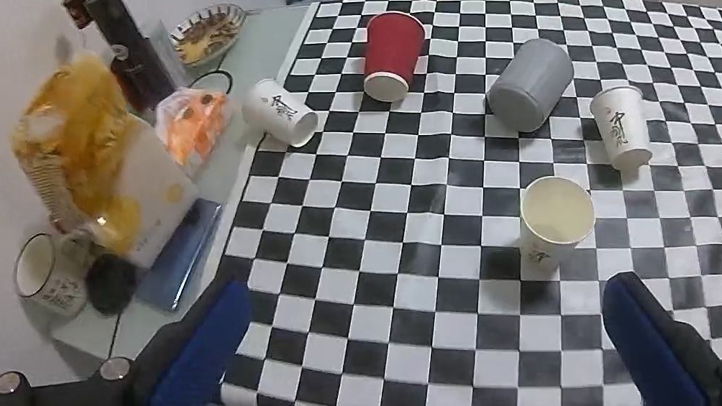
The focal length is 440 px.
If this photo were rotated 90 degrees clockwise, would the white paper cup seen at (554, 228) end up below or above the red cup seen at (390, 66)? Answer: below
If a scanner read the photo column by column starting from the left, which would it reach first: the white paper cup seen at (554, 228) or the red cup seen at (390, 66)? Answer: the red cup
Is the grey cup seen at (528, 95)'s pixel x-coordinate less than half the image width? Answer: no
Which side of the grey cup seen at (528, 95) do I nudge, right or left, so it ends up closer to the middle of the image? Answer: right
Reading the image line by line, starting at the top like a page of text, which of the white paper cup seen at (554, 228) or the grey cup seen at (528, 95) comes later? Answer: the white paper cup
